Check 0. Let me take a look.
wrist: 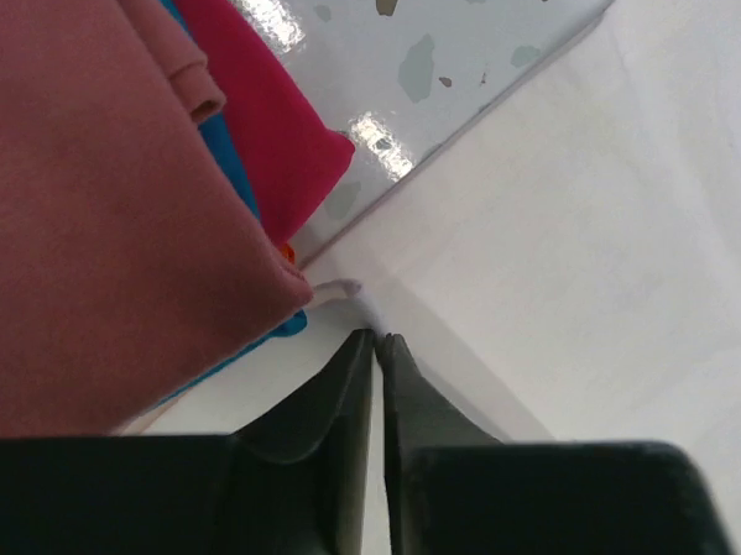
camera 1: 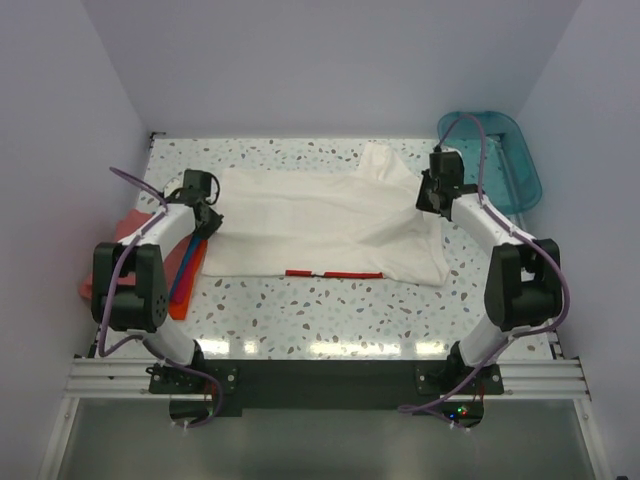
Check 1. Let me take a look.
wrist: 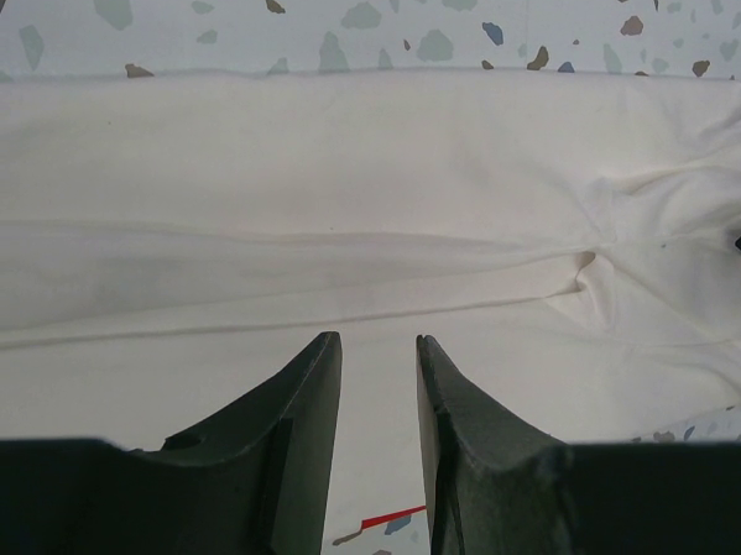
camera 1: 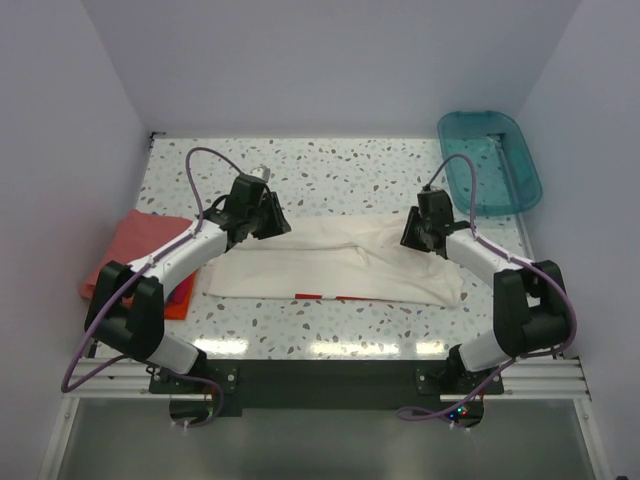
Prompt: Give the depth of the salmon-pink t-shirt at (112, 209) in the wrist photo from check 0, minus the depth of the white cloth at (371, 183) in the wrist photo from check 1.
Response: -16.6 centimetres

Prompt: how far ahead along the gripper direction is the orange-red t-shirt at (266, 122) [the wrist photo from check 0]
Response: 4.0 centimetres

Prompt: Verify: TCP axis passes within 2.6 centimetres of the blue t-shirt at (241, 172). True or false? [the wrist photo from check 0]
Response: false

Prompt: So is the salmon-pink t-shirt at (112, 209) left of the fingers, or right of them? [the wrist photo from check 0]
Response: left

